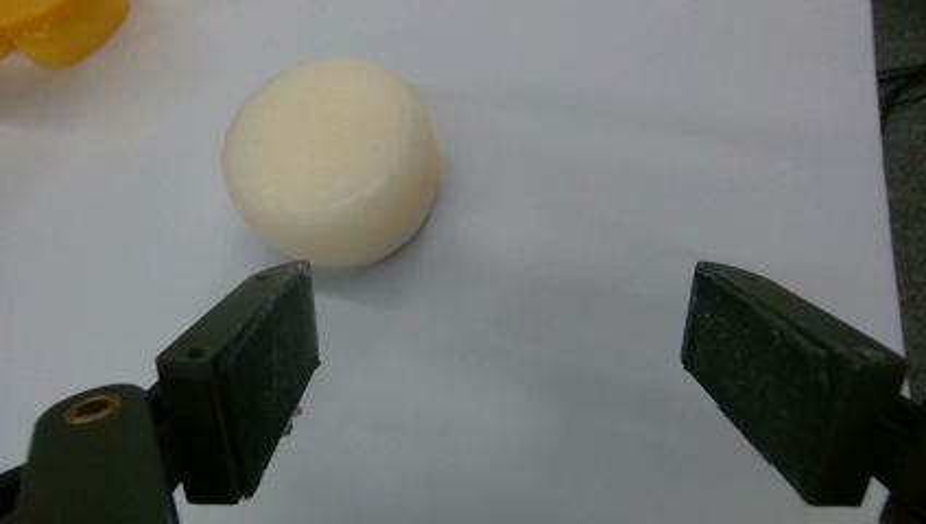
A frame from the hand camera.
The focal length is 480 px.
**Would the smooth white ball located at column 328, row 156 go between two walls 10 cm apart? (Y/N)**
Y.

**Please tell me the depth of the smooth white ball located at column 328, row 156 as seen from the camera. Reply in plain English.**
13.8 cm or so.

